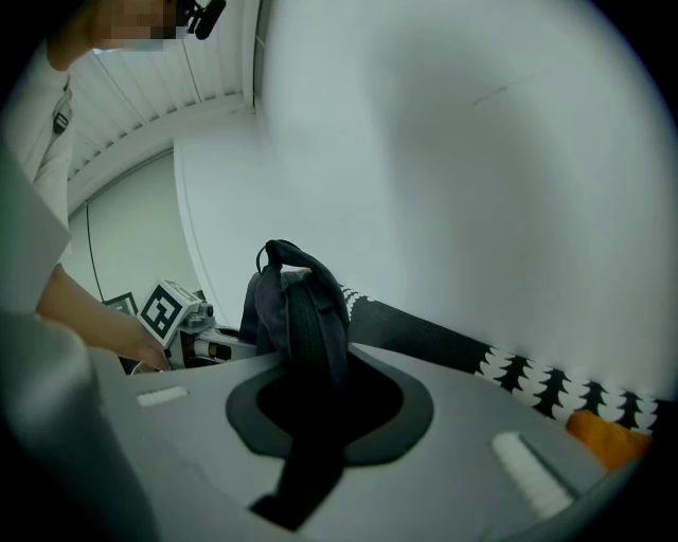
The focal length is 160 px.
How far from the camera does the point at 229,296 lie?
1.717 metres

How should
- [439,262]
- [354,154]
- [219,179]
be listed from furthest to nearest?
1. [219,179]
2. [354,154]
3. [439,262]

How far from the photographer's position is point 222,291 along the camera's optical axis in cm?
168.4

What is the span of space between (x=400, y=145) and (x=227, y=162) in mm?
2170

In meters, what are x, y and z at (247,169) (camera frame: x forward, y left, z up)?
(1.596, 1.088, 1.179)

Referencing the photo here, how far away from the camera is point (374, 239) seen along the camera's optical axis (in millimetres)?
464

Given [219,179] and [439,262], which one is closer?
[439,262]

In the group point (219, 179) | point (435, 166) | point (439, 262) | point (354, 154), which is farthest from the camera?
point (219, 179)

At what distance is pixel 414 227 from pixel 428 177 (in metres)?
0.105

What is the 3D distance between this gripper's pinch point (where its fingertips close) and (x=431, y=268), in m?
0.289

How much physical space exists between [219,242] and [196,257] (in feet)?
1.144

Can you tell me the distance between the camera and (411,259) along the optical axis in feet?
1.157

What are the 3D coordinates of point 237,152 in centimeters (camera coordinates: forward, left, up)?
(151.8, 122.5, 140.8)

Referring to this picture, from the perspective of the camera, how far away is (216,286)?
5.409 ft

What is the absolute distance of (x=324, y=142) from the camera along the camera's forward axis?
0.507 m

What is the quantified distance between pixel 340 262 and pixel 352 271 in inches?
3.75

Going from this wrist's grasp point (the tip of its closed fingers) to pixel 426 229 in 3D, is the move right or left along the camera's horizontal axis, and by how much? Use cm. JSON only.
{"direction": "right", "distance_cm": 18.2}

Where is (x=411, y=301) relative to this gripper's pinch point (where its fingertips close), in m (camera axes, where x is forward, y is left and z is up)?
(0.288, -0.200, -0.035)

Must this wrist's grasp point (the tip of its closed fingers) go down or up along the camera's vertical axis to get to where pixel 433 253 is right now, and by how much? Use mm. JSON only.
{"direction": "up", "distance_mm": 82}

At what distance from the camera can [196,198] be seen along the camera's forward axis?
143.0cm

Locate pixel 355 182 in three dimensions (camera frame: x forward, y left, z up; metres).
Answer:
(0.449, -0.053, 0.258)

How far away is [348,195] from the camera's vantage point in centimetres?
50.9

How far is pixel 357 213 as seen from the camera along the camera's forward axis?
497mm

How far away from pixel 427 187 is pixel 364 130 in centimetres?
23.4

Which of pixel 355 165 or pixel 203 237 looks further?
pixel 203 237

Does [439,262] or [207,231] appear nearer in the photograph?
[439,262]

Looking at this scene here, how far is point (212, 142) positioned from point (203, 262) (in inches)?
59.52
